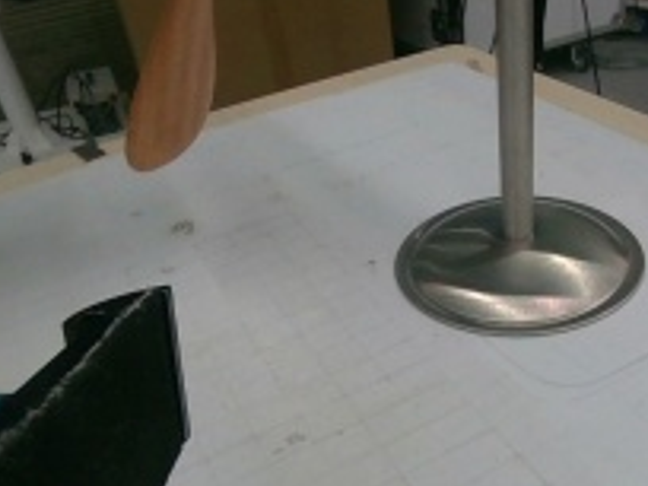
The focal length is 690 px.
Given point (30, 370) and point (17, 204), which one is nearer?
point (30, 370)

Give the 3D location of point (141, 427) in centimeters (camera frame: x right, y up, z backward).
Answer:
(-2.2, -2.2, -8.5)

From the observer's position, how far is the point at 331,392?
1.120 feet

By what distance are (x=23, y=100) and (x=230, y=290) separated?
216.1cm

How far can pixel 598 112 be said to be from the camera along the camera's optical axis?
0.58 metres

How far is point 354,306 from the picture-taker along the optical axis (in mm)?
399

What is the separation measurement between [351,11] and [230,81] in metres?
0.41

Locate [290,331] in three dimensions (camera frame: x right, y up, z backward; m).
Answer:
(-0.018, -0.050, -0.390)

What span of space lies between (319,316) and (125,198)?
0.835 ft

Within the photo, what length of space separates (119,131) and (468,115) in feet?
6.40

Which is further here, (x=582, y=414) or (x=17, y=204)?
(x=17, y=204)

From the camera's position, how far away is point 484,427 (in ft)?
0.99

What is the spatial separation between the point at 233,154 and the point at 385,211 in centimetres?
19.0

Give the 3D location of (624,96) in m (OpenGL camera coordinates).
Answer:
(1.040, 0.509, -2.324)

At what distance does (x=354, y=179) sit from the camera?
54.4 centimetres

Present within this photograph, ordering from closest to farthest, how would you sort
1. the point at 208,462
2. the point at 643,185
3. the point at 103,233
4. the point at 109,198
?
the point at 208,462, the point at 643,185, the point at 103,233, the point at 109,198

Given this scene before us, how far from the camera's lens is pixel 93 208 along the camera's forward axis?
577 mm

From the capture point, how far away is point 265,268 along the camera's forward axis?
45.3 cm

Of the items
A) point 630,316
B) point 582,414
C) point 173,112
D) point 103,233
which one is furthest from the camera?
point 103,233

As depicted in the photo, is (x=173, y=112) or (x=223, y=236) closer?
(x=173, y=112)

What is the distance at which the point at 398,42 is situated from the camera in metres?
2.63

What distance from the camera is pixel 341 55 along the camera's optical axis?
2.16 m

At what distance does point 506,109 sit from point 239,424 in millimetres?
208
